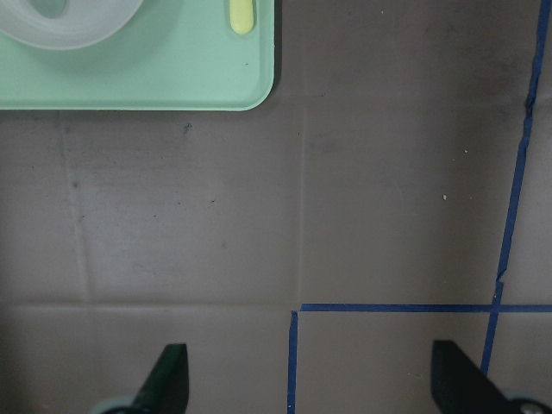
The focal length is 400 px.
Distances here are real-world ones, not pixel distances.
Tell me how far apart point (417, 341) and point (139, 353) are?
34.2 centimetres

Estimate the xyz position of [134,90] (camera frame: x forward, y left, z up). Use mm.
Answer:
(403, 148, 115)

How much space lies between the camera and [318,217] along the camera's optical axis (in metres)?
0.442

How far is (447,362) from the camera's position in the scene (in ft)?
0.434

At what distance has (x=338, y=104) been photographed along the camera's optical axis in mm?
409

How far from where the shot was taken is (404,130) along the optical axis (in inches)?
16.37

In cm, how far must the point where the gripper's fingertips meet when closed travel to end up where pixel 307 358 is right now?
35.7

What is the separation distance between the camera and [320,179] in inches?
16.95

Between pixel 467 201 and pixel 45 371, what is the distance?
0.548m

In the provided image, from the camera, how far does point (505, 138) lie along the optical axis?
16.46 inches

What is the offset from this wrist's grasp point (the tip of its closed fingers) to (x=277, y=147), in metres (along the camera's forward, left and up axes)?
(0.261, 0.015, 0.121)

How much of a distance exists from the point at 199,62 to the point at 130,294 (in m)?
0.275

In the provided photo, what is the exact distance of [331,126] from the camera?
415 mm

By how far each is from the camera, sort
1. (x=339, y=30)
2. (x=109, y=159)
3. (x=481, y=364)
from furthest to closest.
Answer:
(x=481, y=364) → (x=109, y=159) → (x=339, y=30)

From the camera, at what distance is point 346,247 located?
45.2cm

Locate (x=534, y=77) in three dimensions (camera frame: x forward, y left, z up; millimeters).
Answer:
(401, -256, 129)

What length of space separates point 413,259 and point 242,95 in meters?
0.263

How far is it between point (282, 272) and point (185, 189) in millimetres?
145

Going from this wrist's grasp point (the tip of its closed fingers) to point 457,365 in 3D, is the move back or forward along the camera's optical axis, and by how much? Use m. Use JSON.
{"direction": "back", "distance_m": 0.034}

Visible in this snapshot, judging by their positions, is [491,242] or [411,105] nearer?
[411,105]

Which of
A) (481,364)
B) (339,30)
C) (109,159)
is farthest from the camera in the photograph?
(481,364)

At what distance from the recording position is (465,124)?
414 mm

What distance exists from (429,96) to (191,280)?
330 mm

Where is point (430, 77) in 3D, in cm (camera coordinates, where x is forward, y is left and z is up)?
(40.1, -15.1, 12.8)

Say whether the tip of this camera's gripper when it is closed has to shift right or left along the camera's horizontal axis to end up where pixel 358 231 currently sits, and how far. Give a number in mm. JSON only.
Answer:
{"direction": "right", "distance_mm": 76}

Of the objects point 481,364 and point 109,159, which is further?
point 481,364

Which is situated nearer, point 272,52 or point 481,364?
point 272,52
